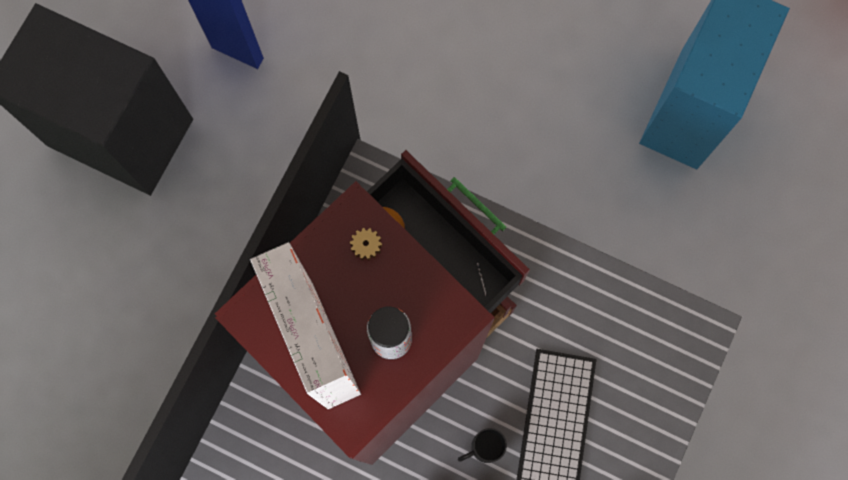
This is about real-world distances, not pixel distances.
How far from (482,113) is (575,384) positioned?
1160 mm

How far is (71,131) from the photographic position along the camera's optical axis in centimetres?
267.7

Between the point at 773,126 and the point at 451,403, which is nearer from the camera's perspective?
the point at 451,403

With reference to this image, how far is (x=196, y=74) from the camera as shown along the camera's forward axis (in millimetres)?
3215

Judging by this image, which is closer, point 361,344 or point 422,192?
point 361,344

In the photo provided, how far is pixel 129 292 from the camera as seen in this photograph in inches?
120.72

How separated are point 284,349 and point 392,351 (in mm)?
204

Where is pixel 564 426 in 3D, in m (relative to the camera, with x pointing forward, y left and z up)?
(2.242, -0.296, -0.393)

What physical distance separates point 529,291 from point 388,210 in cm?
62.0

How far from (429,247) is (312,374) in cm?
51.6

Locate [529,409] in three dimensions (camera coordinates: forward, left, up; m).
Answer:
(2.253, -0.223, -0.359)

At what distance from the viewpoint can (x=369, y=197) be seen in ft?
5.745

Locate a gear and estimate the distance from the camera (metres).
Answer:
[364, 239], 1.715 metres

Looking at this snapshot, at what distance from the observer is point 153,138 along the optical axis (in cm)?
295.1

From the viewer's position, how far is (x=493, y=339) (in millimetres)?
2300

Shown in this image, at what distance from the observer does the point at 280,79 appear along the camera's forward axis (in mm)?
3211

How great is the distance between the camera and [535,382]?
2.266 metres

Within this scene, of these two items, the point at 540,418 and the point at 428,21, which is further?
the point at 428,21

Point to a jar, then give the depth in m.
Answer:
[389, 332], 1.559 m
